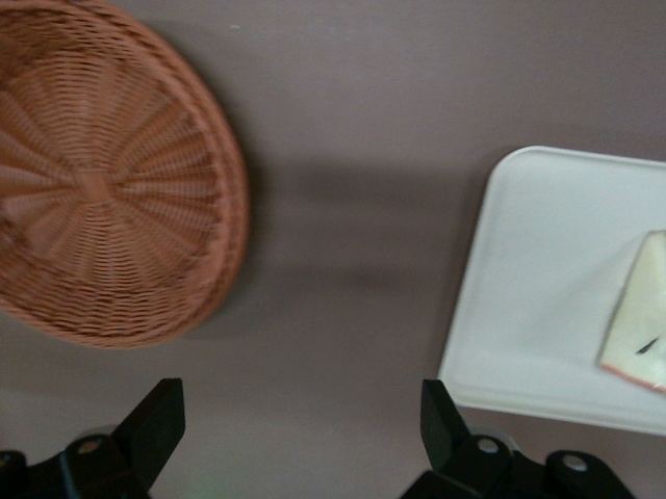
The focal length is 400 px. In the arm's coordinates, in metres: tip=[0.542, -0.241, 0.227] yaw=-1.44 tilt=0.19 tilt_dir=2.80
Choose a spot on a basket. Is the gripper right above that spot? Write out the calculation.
Basket: pixel (105, 187)
Spot straight below the gripper: (342, 231)
Gap right in the picture ≈ -0.212 m
Gap up in the picture ≈ 0.043 m
Picture right, in the arm's axes = (cos(yaw), sin(yaw)) = (cos(-1.44), sin(-1.44)) = (0.130, -0.991)
Picture up, in the arm's axes = (-sin(yaw), cos(yaw)) = (0.991, 0.130)
Move = gap right · picture right + gap up · picture up = -0.212 · (0.130, -0.991) + 0.043 · (0.991, 0.130) = (0.015, 0.216) m
Goal = tip + move = (0.542, -0.241) + (0.015, 0.216) = (0.557, -0.025) m
Length of the move = √(0.015² + 0.216²) = 0.217 m
Lined up (within 0.02 m)? 0.217 ≥ 0.02, so no
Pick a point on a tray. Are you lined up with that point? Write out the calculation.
Tray: pixel (541, 281)
Spot straight below the gripper: (342, 231)
Gap right in the picture ≈ 0.187 m
Gap up in the picture ≈ -0.045 m
Picture right, in the arm's axes = (cos(yaw), sin(yaw)) = (cos(-1.44), sin(-1.44)) = (0.130, -0.991)
Picture up, in the arm's axes = (-sin(yaw), cos(yaw)) = (0.991, 0.130)
Move = gap right · picture right + gap up · picture up = 0.187 · (0.130, -0.991) + (-0.045) · (0.991, 0.130) = (-0.020, -0.191) m
Goal = tip + move = (0.542, -0.241) + (-0.020, -0.191) = (0.522, -0.432) m
Length of the move = √((-0.020)² + (-0.191)²) = 0.192 m
Lined up (within 0.02 m)? 0.192 ≥ 0.02, so no
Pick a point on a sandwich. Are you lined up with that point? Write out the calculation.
Sandwich: pixel (639, 326)
Spot straight below the gripper: (342, 231)
Gap right in the picture ≈ 0.285 m
Gap up in the picture ≈ -0.089 m
Picture right, in the arm's axes = (cos(yaw), sin(yaw)) = (cos(-1.44), sin(-1.44)) = (0.130, -0.991)
Picture up, in the arm's axes = (-sin(yaw), cos(yaw)) = (0.991, 0.130)
Move = gap right · picture right + gap up · picture up = 0.285 · (0.130, -0.991) + (-0.089) · (0.991, 0.130) = (-0.051, -0.294) m
Goal = tip + move = (0.542, -0.241) + (-0.051, -0.294) = (0.491, -0.535) m
Length of the move = √((-0.051)² + (-0.294)²) = 0.298 m
Lined up (within 0.02 m)? 0.298 ≥ 0.02, so no
